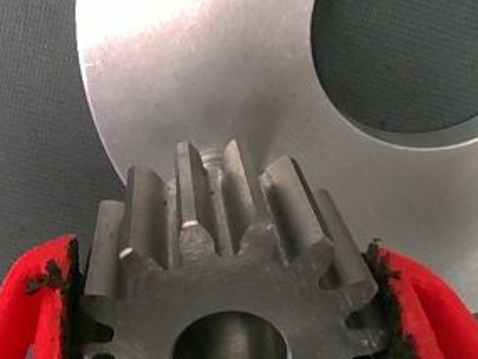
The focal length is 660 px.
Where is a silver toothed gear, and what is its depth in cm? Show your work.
Pixel: (228, 344)
Endpoints: (86, 307), (372, 311)
Apparent size = √((372 − 86)² + (311 − 307)²) = 286 px
Physical size ≈ 3.7 cm
Depth = focal length × physical size ÷ apparent size = 660 × 3.7 ÷ 286 = 8.5 cm
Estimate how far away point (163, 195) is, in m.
0.095
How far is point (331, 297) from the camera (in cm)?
8.0
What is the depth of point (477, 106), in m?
0.138
